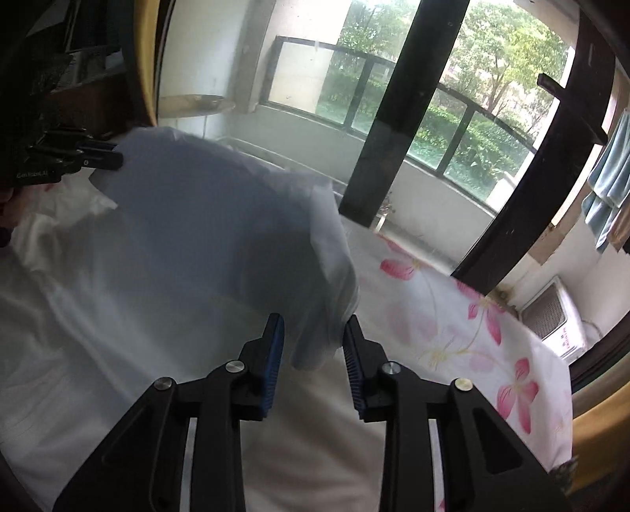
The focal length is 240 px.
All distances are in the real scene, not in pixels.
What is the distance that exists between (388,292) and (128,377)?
9.53 inches

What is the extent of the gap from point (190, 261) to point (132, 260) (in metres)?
0.07

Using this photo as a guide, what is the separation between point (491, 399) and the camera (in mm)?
164

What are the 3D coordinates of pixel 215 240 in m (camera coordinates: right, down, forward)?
(-0.075, -0.016, 0.176)

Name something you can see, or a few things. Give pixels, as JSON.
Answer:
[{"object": "white appliance", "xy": [558, 319]}]

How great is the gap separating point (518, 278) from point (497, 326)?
1.95 m

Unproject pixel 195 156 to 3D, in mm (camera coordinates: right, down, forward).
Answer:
(-94, -83, 164)

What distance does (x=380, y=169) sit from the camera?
359mm

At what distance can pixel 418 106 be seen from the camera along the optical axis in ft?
0.91

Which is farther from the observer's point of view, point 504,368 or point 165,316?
point 504,368

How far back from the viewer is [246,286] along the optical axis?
17.9 cm

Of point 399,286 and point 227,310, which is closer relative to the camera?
point 227,310

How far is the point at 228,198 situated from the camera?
16.6cm

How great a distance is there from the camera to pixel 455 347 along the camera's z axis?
205 millimetres

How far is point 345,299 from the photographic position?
11.8 cm

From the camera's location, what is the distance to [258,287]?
17.5cm

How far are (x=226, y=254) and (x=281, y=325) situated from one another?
8.7cm

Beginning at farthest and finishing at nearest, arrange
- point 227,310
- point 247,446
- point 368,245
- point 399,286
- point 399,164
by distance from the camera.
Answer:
point 399,164, point 368,245, point 399,286, point 227,310, point 247,446
